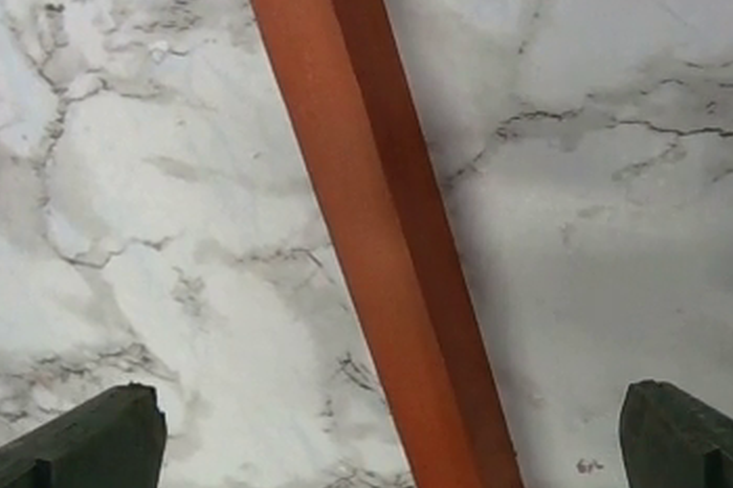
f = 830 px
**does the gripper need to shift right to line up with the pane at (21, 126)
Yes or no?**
No

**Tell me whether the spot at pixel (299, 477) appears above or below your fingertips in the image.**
Below

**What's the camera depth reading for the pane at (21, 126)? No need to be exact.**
257 millimetres

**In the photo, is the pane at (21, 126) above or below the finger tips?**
Above

